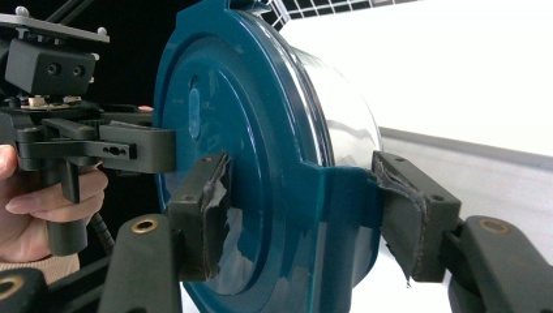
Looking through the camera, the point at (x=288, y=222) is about 8.0 centimetres away.
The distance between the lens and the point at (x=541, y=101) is 34.2 centimetres.
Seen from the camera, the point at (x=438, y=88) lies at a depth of 42.9 centimetres.
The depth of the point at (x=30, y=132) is 14.4 centimetres.
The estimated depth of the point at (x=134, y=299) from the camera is 4.7 centimetres.
